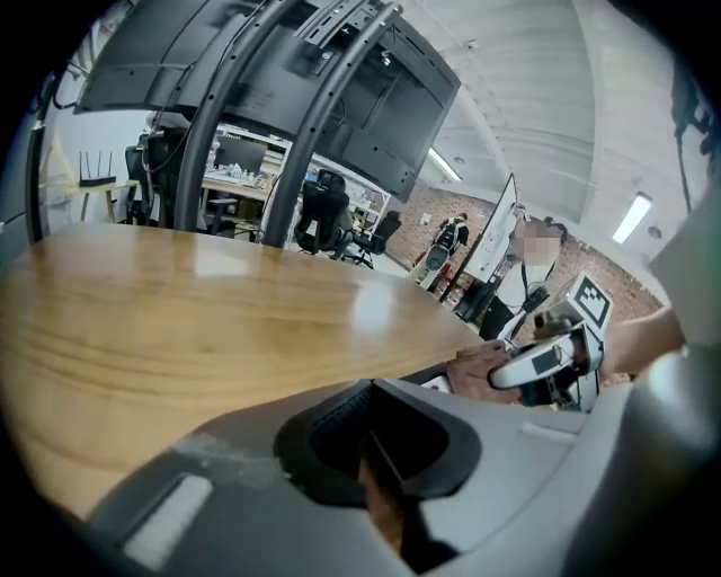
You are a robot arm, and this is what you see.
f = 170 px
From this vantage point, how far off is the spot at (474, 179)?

2699 millimetres

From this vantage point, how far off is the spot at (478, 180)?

2660 millimetres

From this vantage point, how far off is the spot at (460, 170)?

2685 millimetres

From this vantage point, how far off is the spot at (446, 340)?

303 millimetres

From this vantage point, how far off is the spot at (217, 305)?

152 millimetres

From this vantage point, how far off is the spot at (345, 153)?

395 millimetres

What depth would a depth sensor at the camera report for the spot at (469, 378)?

152 millimetres

